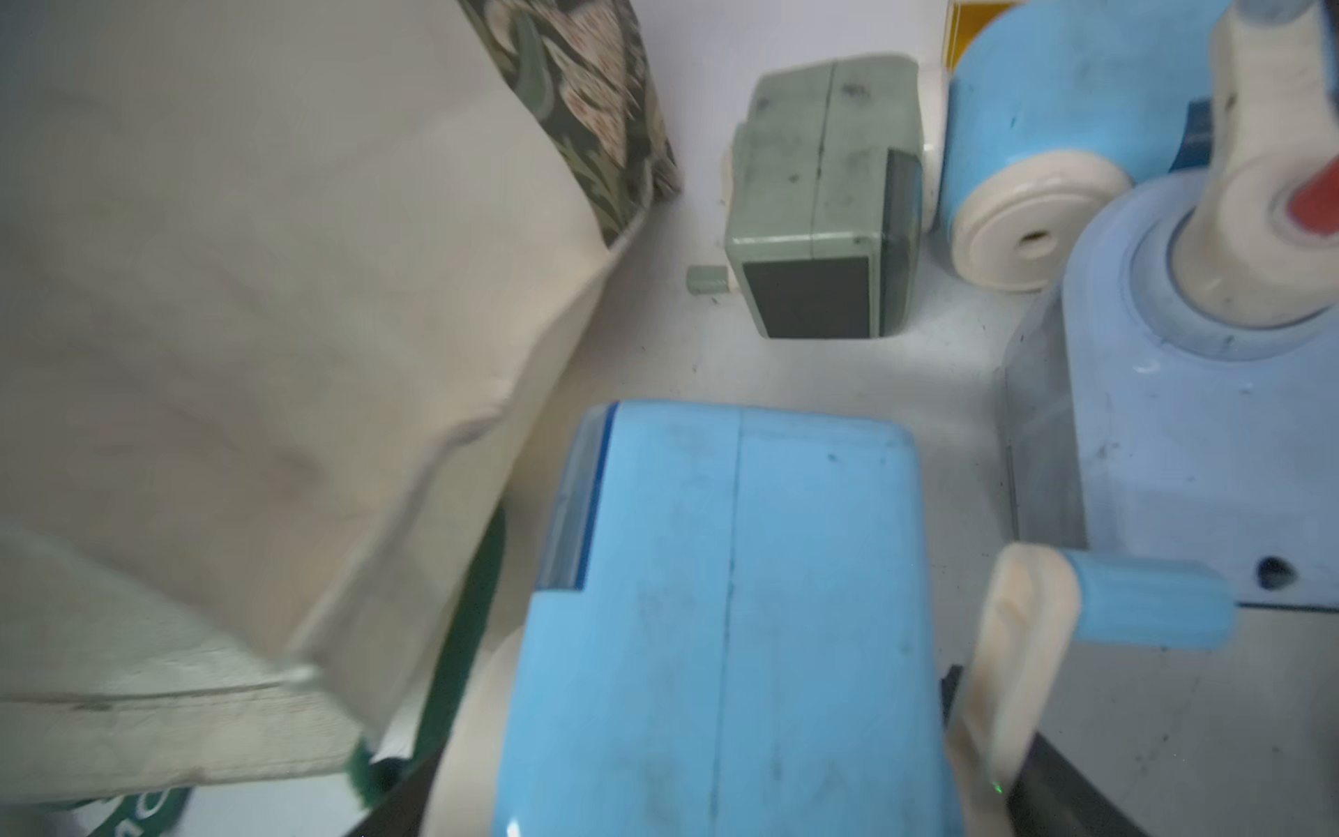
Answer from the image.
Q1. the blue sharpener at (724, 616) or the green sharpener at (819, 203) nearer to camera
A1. the blue sharpener

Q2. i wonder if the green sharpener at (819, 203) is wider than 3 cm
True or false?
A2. true

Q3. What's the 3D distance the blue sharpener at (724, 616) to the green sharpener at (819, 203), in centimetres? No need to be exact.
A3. 12 cm

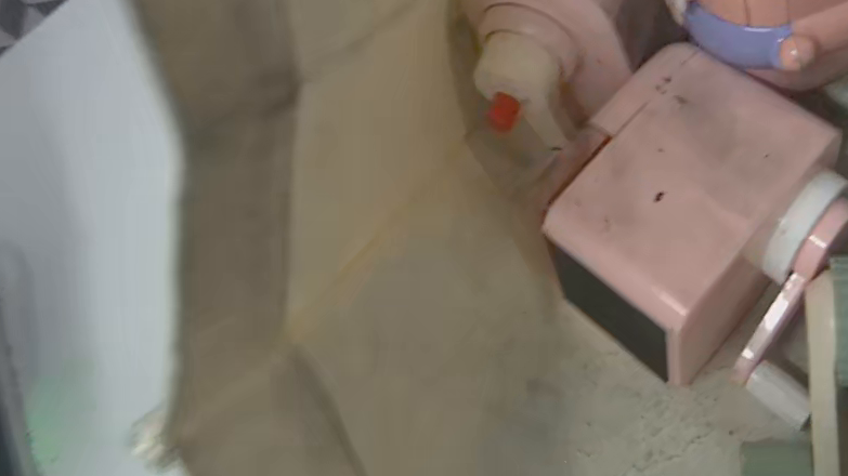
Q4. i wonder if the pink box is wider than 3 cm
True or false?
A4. true

